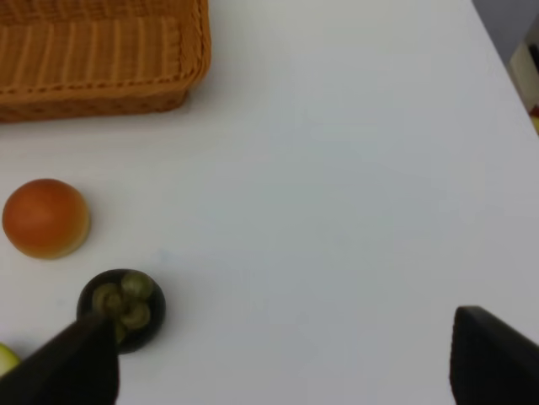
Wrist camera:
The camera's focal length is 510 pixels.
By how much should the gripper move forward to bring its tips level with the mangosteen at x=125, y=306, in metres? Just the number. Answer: 0.206
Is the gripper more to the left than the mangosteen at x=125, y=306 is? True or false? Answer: false
